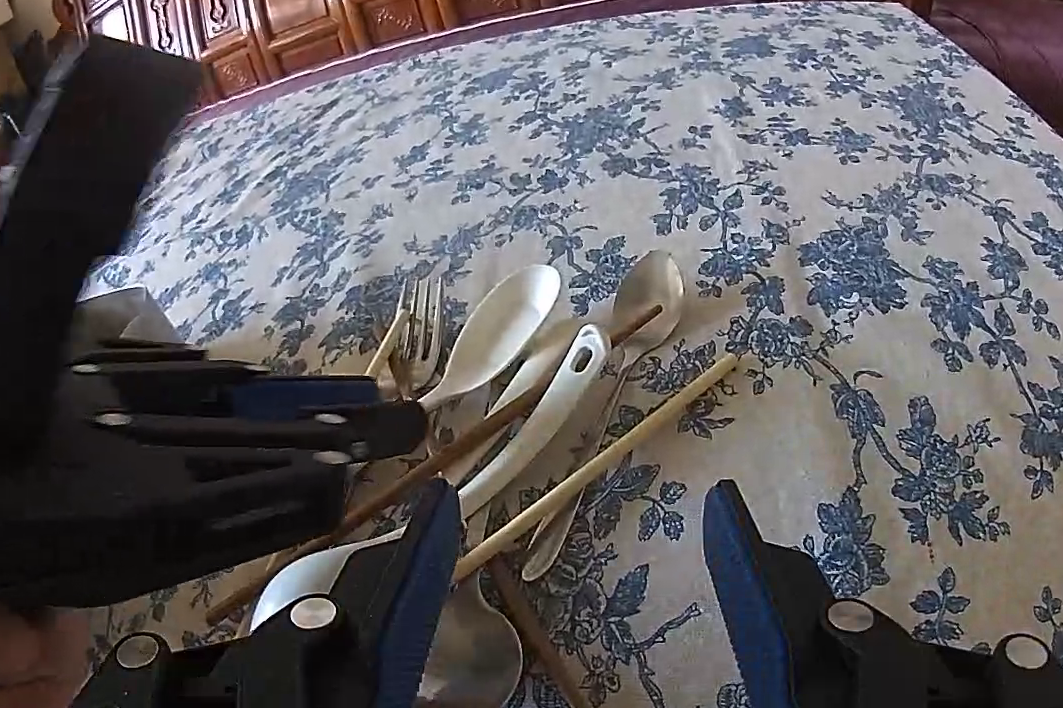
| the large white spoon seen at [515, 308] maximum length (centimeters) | 7 |
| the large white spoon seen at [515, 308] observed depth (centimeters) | 25 |
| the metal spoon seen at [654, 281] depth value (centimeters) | 25 |
